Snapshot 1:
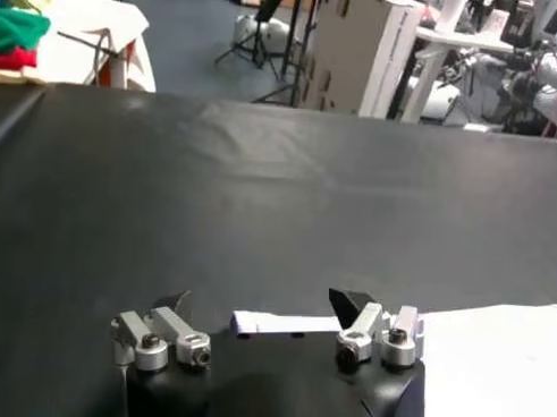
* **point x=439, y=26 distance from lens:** 1.36 meters
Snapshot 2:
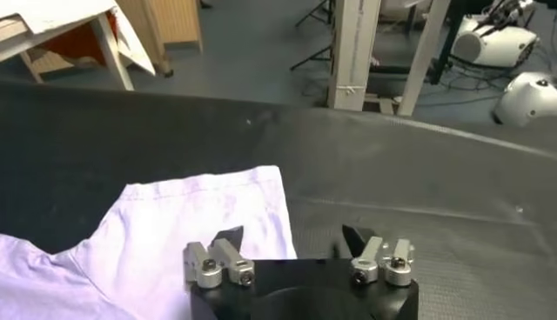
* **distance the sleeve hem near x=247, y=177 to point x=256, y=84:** 1.87 meters
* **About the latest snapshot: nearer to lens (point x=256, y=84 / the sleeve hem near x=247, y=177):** the sleeve hem near x=247, y=177
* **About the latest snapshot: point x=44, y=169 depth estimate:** 0.30 meters
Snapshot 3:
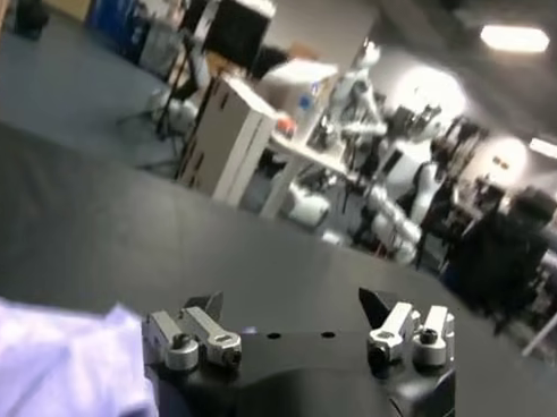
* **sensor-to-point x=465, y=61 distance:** 5.89 meters
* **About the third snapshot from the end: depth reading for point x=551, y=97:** 1.88 meters
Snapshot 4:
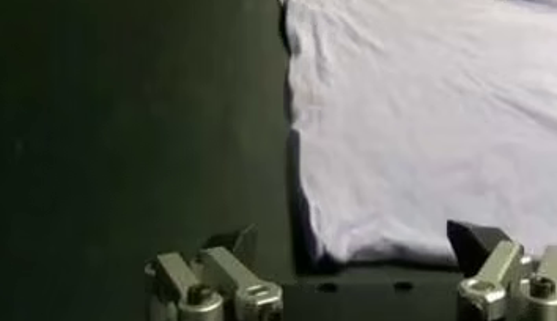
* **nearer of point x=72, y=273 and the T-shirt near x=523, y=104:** point x=72, y=273
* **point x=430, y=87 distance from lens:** 0.41 meters
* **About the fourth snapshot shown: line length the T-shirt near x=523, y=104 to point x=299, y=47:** 0.19 meters
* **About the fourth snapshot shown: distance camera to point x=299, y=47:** 0.42 meters
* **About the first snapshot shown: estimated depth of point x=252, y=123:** 0.51 meters
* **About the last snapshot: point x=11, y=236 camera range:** 0.26 meters
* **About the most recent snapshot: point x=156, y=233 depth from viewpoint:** 0.28 meters
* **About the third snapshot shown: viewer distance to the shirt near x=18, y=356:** 0.21 meters
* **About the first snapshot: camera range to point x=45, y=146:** 0.38 meters
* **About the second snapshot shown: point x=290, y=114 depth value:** 0.37 meters
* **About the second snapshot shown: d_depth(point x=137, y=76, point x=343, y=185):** 1.90 meters
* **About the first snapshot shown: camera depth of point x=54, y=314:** 0.23 meters
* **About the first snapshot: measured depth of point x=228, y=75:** 2.97 meters
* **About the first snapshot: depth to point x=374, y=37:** 1.26 meters
